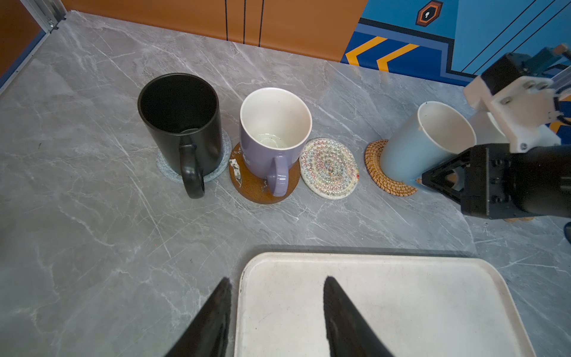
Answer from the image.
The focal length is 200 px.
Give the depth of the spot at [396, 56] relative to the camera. roughly 49.0 centimeters
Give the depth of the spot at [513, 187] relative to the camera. roughly 18.1 centimeters
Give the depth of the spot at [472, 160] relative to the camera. roughly 19.4 centimeters
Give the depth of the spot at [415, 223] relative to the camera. roughly 32.3 centimeters
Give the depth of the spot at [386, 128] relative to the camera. roughly 40.4 centimeters
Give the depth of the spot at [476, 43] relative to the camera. roughly 46.4 centimeters
